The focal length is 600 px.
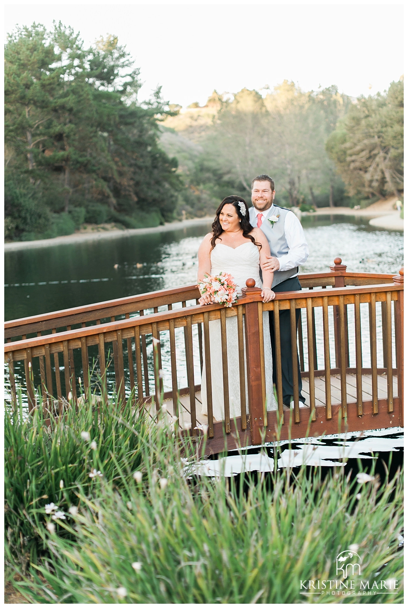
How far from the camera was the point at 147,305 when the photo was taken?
4645mm

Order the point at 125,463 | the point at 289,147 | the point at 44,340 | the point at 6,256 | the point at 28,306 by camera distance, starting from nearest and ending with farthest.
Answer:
1. the point at 125,463
2. the point at 44,340
3. the point at 28,306
4. the point at 6,256
5. the point at 289,147

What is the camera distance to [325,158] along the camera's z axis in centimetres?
6331

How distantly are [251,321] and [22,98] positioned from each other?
32.4 m

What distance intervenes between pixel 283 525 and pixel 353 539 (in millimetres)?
280

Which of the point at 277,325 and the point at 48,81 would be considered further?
the point at 48,81

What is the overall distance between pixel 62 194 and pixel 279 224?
109ft

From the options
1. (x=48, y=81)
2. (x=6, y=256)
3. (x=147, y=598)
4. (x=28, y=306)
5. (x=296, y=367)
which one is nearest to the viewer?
(x=147, y=598)

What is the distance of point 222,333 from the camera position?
387 cm

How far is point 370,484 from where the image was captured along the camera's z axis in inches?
90.6

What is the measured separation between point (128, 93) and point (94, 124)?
8.53 meters

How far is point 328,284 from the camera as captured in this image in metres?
5.16

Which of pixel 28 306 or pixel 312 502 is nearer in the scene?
pixel 312 502

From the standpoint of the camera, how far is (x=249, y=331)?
12.9ft

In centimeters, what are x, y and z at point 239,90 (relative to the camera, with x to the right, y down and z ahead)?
(388, -2335, 6575)

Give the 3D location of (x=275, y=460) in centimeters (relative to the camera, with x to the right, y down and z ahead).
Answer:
(28, 62, 238)

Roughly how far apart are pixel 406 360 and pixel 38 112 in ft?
110

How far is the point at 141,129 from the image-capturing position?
43594mm

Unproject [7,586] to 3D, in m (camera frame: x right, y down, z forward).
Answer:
(-0.85, 1.22, 2.60)

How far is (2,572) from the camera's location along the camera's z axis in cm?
234

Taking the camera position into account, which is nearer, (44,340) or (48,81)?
(44,340)

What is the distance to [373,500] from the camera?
218 cm

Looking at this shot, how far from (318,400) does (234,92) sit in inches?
2644
